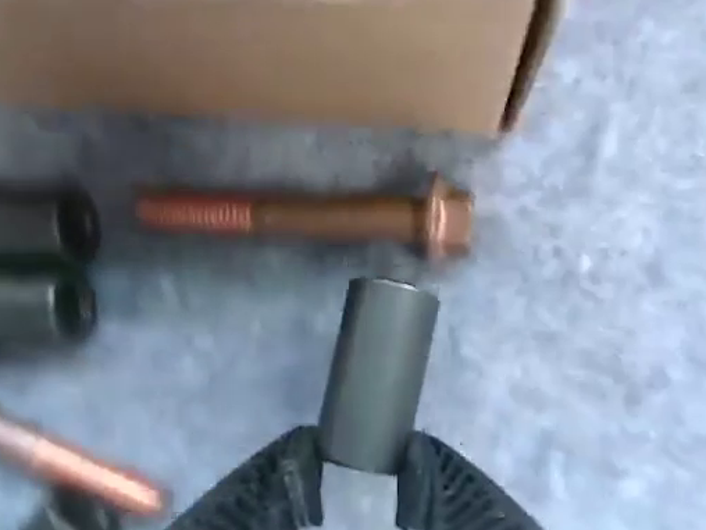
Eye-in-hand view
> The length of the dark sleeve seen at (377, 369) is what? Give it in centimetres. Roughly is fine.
about 4 cm
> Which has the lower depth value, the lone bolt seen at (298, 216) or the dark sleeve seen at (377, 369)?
the dark sleeve
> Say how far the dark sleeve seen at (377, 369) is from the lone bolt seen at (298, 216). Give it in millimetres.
about 43 mm
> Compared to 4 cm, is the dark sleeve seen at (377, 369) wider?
no
